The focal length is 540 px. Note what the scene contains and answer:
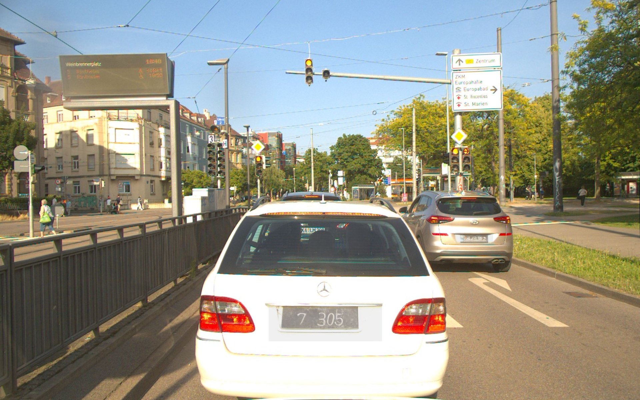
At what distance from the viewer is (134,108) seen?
8.45 meters

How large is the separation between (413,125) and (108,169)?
136 feet

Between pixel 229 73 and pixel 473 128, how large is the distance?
1600 inches

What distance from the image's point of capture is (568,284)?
9632mm

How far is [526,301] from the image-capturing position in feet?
26.4

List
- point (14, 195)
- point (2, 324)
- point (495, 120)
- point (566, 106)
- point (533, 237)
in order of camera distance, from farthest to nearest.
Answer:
point (14, 195) > point (495, 120) > point (566, 106) > point (533, 237) > point (2, 324)

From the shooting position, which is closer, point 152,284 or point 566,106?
point 152,284

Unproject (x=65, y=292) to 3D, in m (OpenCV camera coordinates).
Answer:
(-2.07, 0.73, 4.29)

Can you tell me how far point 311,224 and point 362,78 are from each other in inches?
643

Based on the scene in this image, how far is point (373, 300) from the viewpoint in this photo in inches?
130

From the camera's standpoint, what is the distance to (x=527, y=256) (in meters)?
12.5

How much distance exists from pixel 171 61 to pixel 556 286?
7516mm

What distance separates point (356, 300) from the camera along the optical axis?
328 centimetres

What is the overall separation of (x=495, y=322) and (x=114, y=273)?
14.8ft

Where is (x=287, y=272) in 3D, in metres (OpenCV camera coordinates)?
(-0.23, 0.45, 3.32)

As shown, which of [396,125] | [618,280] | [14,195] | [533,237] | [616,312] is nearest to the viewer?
[616,312]

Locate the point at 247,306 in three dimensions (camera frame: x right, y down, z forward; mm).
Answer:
(-470, 636, 3264)

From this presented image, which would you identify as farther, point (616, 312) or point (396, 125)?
point (396, 125)

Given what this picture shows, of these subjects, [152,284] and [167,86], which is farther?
[167,86]

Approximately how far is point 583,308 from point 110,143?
241ft

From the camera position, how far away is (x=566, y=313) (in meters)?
7.24

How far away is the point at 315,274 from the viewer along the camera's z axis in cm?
335

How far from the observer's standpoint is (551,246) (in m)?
13.8
